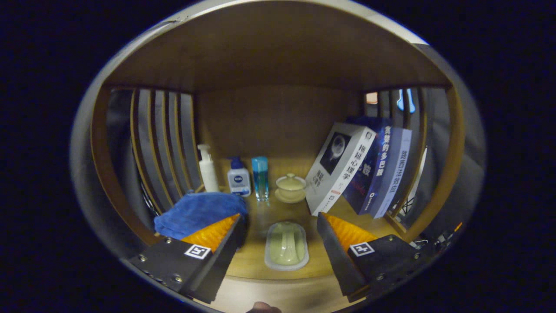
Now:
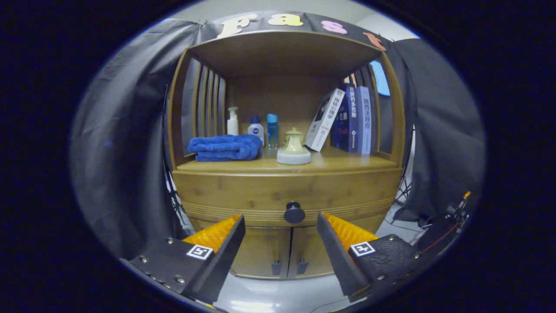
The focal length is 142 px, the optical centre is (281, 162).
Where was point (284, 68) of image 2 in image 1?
[278, 77]
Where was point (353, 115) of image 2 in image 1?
[379, 173]
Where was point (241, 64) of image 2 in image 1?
[204, 76]
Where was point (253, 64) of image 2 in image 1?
[224, 73]
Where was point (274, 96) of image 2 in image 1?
[262, 119]
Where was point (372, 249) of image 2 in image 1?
on the gripper
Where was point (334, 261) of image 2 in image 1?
on the gripper
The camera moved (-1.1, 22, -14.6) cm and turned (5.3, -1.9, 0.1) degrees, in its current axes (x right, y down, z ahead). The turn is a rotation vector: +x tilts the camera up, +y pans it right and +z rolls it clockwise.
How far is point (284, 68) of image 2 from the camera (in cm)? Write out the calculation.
In image 1: (278, 77)
Lens distortion: too large to triangulate
Estimated depth ~ 45.1 cm
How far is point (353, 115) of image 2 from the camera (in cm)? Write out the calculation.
In image 1: (379, 173)
Lens distortion: too large to triangulate
Estimated depth ~ 38.9 cm
